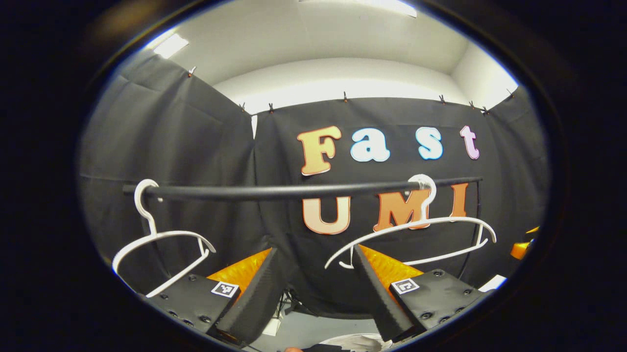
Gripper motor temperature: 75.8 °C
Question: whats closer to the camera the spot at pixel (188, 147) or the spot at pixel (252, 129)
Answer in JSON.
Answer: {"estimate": "spot at pixel (188, 147)"}

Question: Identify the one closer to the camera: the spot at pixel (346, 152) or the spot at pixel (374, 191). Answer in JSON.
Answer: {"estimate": "spot at pixel (374, 191)"}

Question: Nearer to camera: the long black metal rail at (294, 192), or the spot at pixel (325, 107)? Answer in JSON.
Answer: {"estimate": "long black metal rail at (294, 192)"}

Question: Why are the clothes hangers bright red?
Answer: They aren't red; the hangers are white.

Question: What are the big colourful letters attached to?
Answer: The letters are on the black curtain at the back.

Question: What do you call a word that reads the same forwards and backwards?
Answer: It's called a palindrome.

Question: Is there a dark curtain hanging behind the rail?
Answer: Yes, a dark curtain hangs behind it.

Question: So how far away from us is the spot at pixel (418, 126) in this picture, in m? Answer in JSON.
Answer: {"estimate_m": 0.736}

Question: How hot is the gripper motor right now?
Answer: The gripper motor is at 75.8 °C.

